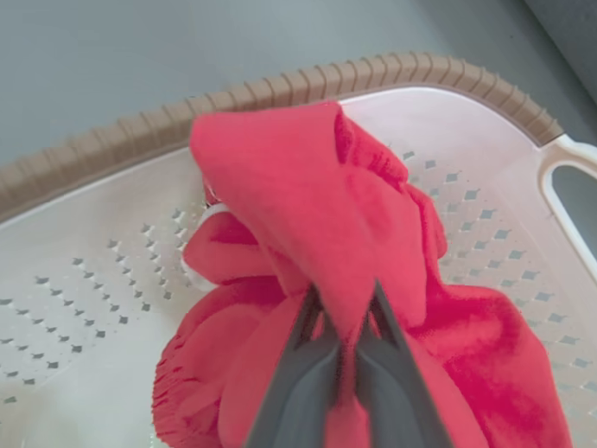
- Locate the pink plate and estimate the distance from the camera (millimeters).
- I can't find the pink plate in this picture.
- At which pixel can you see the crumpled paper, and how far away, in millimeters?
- I can't see the crumpled paper here.
